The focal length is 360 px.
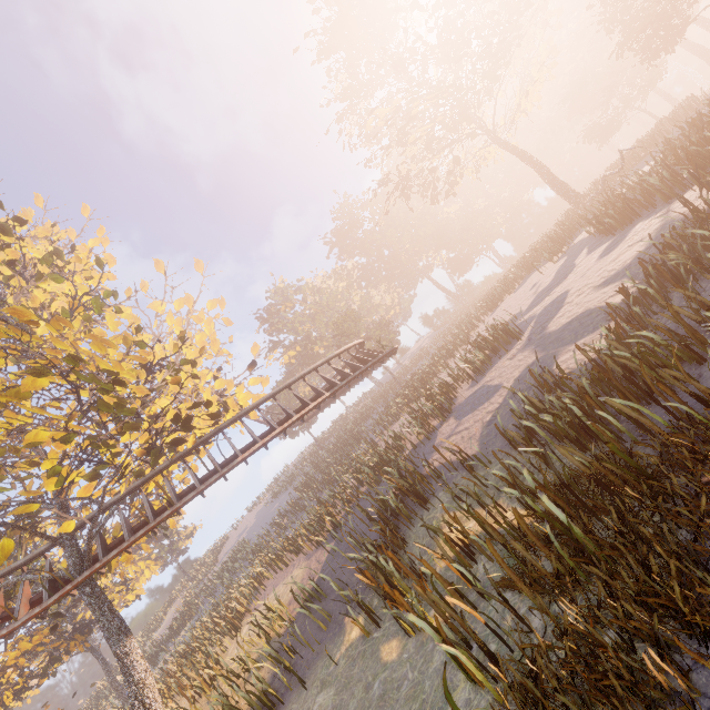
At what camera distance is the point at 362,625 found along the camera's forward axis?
8.10 m

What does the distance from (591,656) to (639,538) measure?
4.82 ft

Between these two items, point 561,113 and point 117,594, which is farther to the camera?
point 561,113

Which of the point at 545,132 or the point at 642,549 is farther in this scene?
the point at 545,132

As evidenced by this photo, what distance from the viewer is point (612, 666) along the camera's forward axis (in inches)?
116

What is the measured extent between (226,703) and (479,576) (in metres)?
9.02

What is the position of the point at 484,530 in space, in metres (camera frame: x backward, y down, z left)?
(-6.99, 3.46, -2.54)

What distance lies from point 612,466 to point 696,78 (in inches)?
3652

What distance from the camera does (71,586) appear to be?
11.3 m

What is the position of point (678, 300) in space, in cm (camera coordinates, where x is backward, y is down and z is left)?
(-877, -136, -799)

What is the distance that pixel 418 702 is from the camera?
503 cm

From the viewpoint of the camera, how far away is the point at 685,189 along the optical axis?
41.1 feet

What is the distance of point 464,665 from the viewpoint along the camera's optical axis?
4.29m

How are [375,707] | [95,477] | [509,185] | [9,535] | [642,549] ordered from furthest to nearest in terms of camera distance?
[509,185], [9,535], [95,477], [375,707], [642,549]

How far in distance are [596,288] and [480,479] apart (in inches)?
335

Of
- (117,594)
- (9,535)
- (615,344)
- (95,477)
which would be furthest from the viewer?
(117,594)

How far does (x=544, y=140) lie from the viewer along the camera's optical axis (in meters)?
55.3

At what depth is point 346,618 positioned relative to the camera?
9422mm

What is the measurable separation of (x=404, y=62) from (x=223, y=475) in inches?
996

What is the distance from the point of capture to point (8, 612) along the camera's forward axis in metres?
10.9

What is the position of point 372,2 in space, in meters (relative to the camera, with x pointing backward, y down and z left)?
(-27.20, -26.99, -1.32)

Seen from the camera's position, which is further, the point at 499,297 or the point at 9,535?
the point at 499,297

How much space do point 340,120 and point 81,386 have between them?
99.0ft
